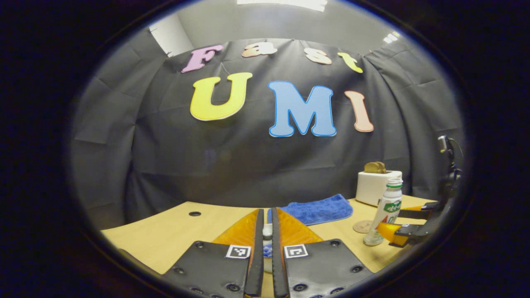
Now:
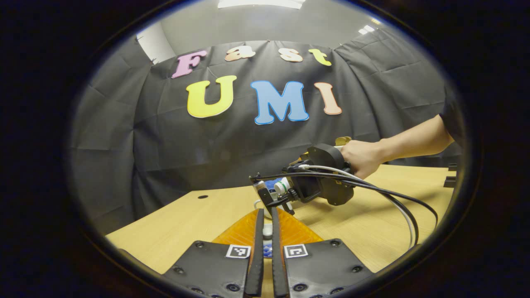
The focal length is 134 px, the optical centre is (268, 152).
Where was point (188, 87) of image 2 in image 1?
[195, 83]
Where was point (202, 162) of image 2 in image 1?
[200, 173]
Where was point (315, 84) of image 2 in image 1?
[346, 93]
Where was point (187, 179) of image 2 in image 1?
[182, 189]
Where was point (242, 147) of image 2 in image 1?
[249, 163]
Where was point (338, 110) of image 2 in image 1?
[370, 127]
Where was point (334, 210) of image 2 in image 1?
hidden
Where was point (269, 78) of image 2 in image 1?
[292, 79]
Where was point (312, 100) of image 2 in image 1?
[341, 112]
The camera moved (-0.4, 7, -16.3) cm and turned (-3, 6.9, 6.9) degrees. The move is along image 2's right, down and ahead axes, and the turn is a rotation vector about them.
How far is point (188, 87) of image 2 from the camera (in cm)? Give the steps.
Same point in image 1: (195, 83)
Lens distortion: too large to triangulate
Estimated depth ≈ 68.5 cm
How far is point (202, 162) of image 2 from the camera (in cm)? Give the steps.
Same point in image 1: (200, 173)
Lens distortion: too large to triangulate
Estimated depth ≈ 72.6 cm
